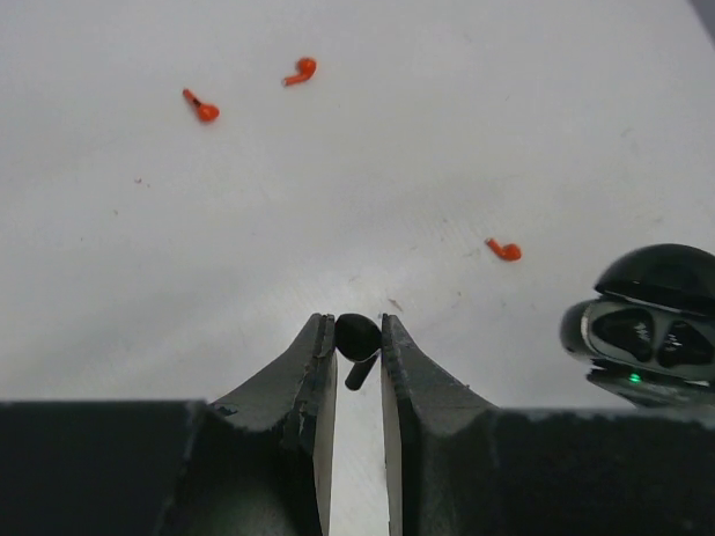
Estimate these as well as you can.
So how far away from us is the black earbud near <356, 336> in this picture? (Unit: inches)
5.8 in
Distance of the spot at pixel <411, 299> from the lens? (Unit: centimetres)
37.1 cm
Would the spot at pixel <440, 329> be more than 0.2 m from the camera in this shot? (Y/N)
Y
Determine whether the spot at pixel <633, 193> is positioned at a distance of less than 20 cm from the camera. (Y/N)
N
